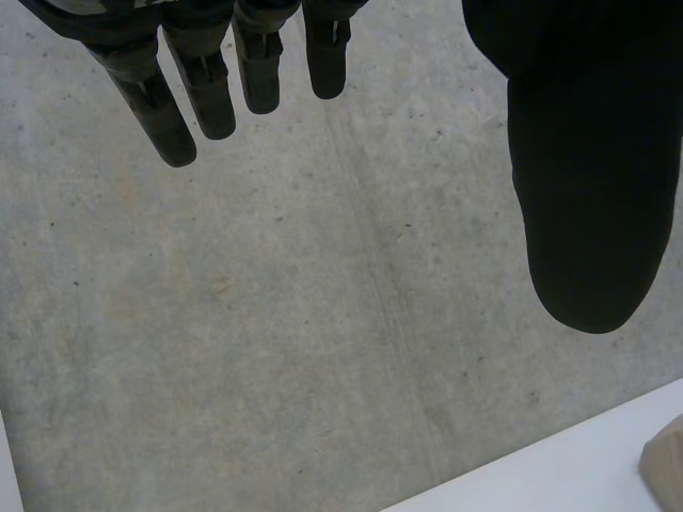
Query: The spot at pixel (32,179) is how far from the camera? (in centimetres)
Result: 60.7 cm
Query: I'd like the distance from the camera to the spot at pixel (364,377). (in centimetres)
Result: 67.5 cm
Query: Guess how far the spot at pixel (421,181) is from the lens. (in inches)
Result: 29.0 in
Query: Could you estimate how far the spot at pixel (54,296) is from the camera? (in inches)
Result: 23.5 in
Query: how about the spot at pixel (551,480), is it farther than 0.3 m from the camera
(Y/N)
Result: Y
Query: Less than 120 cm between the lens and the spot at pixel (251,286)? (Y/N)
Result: Y
